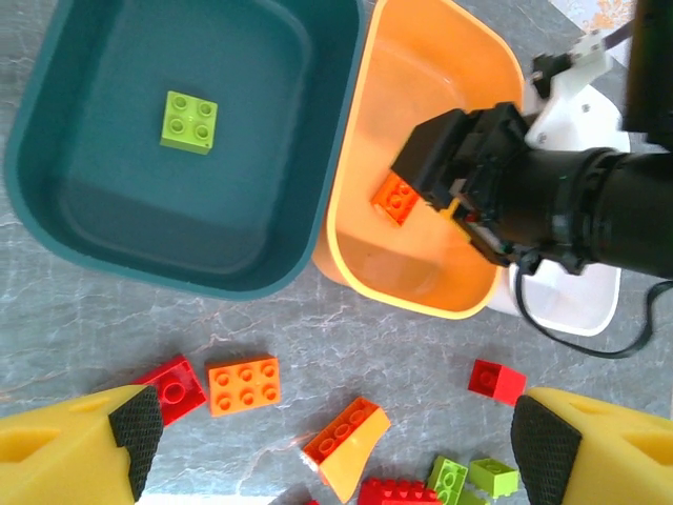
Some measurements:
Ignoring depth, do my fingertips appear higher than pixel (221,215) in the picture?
No
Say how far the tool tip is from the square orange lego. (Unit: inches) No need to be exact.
8 inches
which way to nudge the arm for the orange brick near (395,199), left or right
Right
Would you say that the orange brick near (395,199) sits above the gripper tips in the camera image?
Yes
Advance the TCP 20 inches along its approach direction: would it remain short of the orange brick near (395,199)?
No
